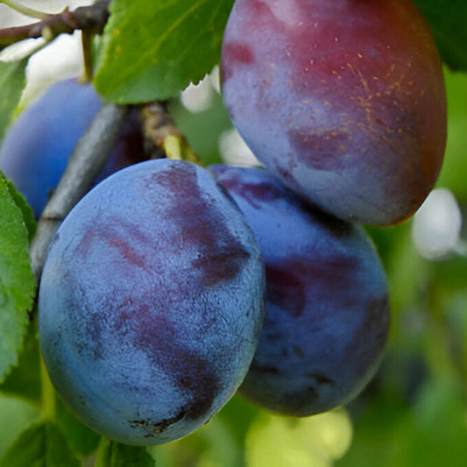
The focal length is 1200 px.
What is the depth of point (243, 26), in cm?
21.2
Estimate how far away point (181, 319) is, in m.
0.190
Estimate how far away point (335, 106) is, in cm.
20.5
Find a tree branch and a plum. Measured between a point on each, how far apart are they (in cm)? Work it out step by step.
Tree branch: at (77, 178), depth ≈ 22.1 cm
Plum: at (152, 301), depth ≈ 18.9 cm
Gap in the image plane ≈ 2.6 cm
Depth gap = 22.1 − 18.9 = 3.2 cm
Straight-line distance = √(gap in the image plane² + depth gap²) = √(2.6² + 3.2²) = 4.1 cm
